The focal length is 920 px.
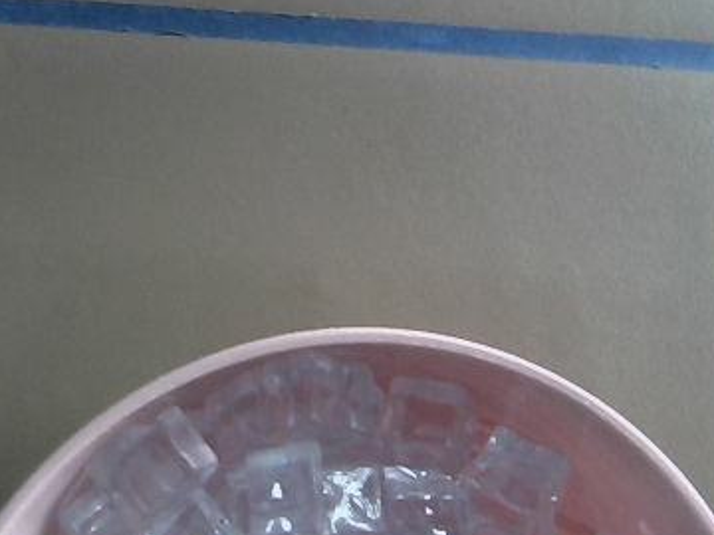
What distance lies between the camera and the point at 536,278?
0.327m

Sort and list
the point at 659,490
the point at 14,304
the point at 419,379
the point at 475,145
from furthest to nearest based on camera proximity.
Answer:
1. the point at 475,145
2. the point at 14,304
3. the point at 419,379
4. the point at 659,490

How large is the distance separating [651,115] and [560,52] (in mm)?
39

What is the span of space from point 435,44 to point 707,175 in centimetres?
10.7

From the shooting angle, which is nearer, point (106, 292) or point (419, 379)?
point (419, 379)

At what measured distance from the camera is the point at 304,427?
0.254m

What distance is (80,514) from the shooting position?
0.817ft

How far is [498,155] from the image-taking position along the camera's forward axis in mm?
325

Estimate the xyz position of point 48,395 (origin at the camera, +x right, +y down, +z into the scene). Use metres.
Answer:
(-0.103, 0.043, 0.303)

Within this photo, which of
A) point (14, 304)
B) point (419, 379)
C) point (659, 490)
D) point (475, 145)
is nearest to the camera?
point (659, 490)

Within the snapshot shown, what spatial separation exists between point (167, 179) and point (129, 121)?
24 millimetres

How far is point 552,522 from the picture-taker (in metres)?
0.278

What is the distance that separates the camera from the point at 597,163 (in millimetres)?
330

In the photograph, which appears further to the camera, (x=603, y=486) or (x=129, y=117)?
(x=129, y=117)

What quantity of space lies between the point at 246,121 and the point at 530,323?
0.395 feet

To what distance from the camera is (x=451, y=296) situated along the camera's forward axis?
0.323m

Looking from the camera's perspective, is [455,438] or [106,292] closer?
[455,438]

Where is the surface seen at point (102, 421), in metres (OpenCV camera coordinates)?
(-0.058, 0.035, 0.209)

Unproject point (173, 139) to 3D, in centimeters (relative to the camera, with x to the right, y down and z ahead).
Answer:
(-6.3, -4.4, 30.8)

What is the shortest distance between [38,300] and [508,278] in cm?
16.1

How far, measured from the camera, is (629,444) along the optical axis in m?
0.229

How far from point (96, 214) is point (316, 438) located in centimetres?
11.1

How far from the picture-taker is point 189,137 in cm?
30.8
